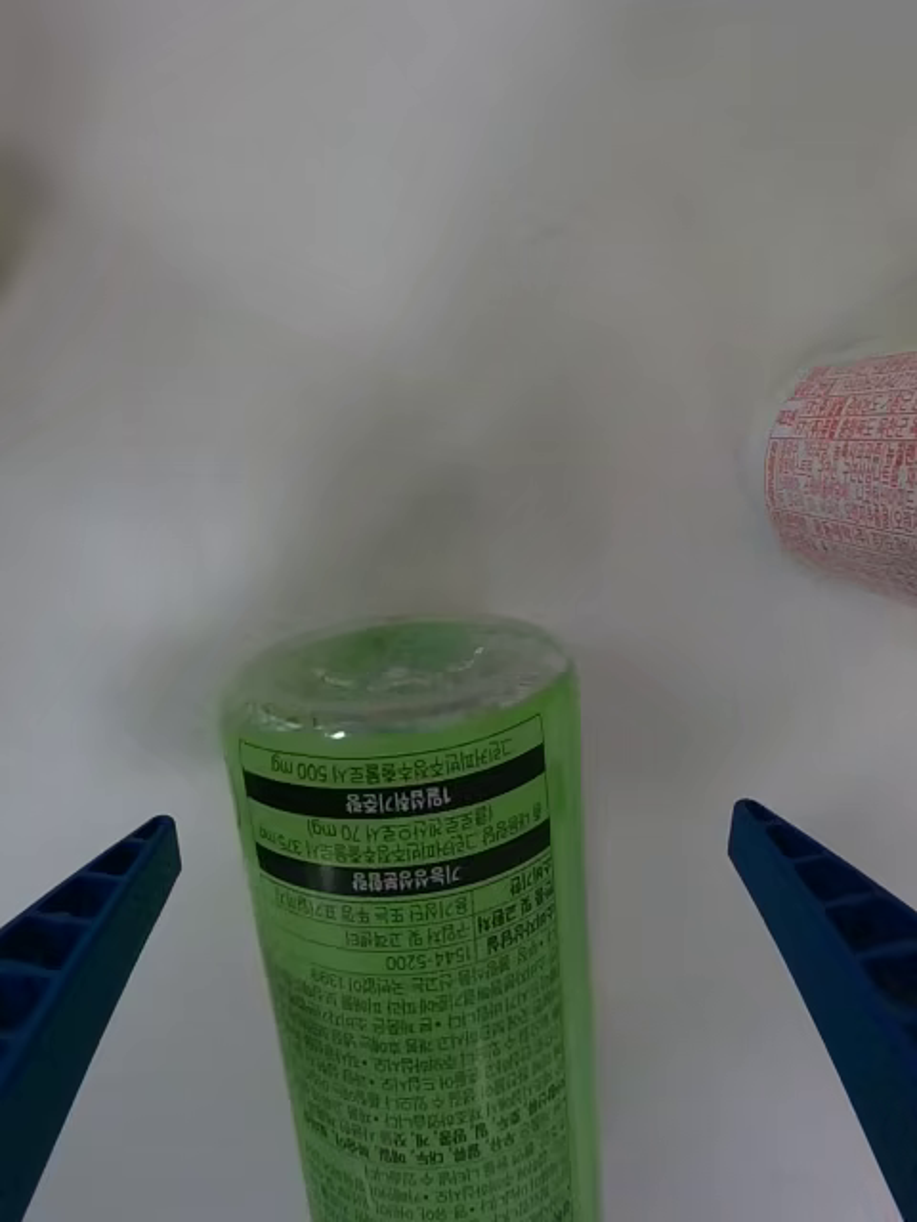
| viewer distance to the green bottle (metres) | 0.108 |
